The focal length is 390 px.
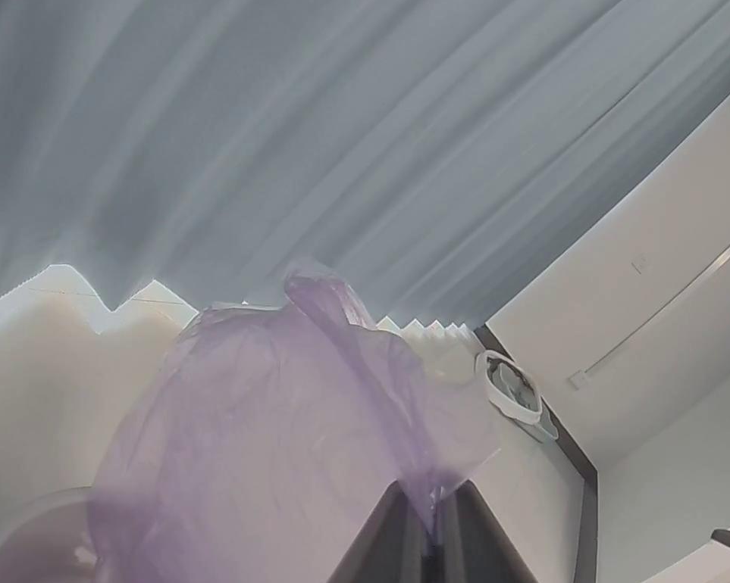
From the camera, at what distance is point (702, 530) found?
2.387 ft

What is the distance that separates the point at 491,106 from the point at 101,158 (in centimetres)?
67.2

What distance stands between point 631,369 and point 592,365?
0.201 meters

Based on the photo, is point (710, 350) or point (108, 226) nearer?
point (108, 226)

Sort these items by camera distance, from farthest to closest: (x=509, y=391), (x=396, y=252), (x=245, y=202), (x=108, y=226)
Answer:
(x=509, y=391)
(x=396, y=252)
(x=245, y=202)
(x=108, y=226)

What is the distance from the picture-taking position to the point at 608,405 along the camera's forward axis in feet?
5.595

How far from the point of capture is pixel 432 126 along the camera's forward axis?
2.312 feet

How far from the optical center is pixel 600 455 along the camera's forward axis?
5.556ft

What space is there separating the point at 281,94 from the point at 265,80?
0.088ft

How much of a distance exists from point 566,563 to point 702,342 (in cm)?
127.6

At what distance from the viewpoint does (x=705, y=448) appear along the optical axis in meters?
1.080

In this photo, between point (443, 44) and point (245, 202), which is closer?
point (443, 44)

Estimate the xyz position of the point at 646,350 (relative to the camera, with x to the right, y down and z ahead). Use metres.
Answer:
(1.389, 0.308, 1.633)

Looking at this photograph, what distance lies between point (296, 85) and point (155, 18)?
18.9 centimetres

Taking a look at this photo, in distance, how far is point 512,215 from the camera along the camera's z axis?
1125 mm

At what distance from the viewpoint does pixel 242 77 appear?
1.494ft

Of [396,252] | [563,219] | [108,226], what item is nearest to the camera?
[108,226]

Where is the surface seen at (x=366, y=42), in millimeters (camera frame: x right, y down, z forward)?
(-7, -377, 532)

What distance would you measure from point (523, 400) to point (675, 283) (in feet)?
3.233

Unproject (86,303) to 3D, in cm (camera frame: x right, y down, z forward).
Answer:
(-47.7, 2.4, 60.5)

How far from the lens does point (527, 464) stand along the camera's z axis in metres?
1.365

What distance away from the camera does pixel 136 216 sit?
0.538 m

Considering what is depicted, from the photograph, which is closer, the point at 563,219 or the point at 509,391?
the point at 563,219
